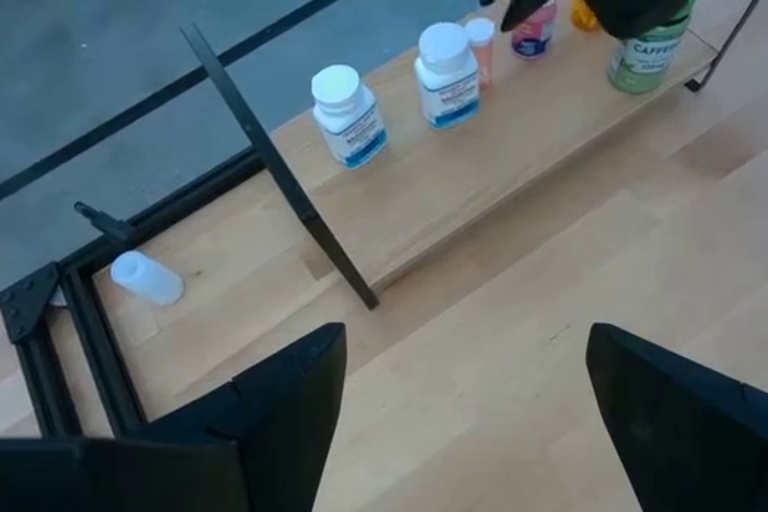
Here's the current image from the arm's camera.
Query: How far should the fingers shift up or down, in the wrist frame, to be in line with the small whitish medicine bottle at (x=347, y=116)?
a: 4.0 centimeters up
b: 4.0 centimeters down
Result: a: 4.0 centimeters up
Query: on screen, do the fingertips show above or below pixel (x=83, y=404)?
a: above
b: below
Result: a: above
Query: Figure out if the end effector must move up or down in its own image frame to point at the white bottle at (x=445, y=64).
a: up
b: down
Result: a: up
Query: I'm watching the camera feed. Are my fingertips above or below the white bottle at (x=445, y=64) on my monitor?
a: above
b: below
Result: b: below
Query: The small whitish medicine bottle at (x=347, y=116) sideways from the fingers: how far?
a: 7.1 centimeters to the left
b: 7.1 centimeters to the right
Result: a: 7.1 centimeters to the left
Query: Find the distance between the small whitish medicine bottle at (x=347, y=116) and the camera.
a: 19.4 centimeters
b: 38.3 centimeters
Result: b: 38.3 centimeters
